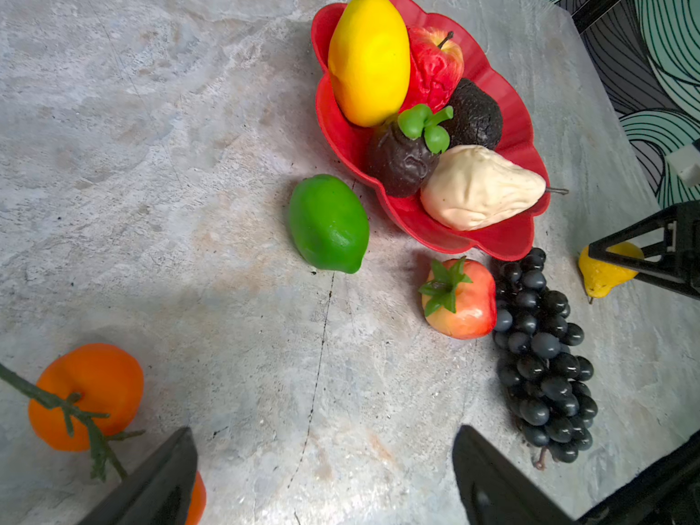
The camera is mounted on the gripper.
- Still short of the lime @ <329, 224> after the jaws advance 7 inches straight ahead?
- No
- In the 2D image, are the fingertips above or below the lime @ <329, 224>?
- Below
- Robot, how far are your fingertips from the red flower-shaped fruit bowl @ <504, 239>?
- Approx. 237 millimetres
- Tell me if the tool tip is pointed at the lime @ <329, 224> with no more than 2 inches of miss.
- Yes
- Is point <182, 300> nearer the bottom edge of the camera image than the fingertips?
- No
